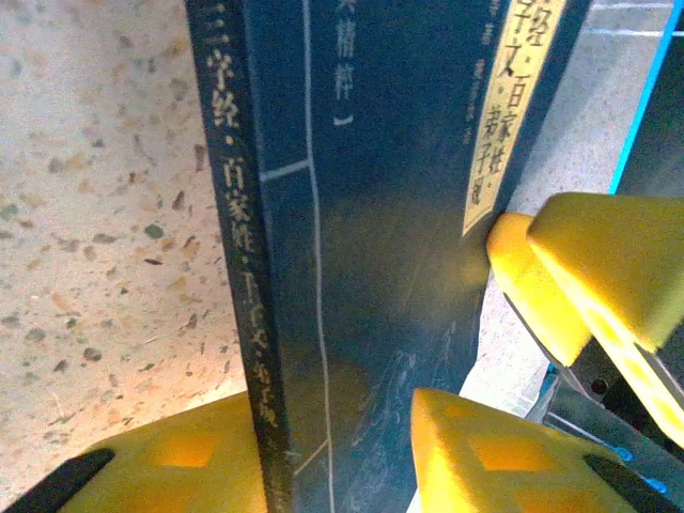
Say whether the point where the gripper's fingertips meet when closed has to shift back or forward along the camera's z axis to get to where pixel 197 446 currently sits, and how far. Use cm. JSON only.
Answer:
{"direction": "back", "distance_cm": 2.1}

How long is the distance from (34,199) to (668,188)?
18.01 inches

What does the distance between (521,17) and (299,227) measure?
9.1 cm

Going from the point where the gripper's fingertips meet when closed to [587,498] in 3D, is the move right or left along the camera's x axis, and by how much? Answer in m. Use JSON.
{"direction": "right", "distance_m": 0.031}

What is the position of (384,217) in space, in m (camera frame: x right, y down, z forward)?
(0.009, -0.008, 0.086)

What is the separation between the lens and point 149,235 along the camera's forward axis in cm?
7.3

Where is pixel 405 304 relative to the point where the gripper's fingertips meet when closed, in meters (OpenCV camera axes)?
(0.015, -0.022, 0.016)

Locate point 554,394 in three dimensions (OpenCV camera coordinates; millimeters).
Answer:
(266, 174, 516)

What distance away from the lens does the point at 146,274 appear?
75 millimetres

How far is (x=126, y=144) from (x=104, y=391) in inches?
1.81

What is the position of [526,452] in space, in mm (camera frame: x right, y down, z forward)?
(30, 32, 68)

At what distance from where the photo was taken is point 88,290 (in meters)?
0.069

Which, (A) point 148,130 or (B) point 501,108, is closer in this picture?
(A) point 148,130

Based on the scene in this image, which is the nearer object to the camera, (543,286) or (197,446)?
(197,446)

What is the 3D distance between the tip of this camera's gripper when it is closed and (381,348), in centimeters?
1.7

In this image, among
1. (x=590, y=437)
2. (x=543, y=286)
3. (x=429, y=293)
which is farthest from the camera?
(x=590, y=437)

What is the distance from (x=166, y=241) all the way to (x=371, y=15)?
0.168ft

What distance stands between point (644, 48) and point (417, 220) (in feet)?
0.854

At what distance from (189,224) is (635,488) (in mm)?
81

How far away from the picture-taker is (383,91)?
0.071 meters

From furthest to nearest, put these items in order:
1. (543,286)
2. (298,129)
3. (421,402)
(543,286)
(421,402)
(298,129)

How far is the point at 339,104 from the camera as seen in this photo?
0.062 meters

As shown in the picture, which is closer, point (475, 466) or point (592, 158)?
point (475, 466)

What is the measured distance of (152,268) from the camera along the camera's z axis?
0.247 ft

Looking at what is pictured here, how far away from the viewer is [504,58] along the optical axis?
10.9cm

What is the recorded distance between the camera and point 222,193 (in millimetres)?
54

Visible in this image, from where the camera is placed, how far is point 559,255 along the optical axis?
9.6 centimetres
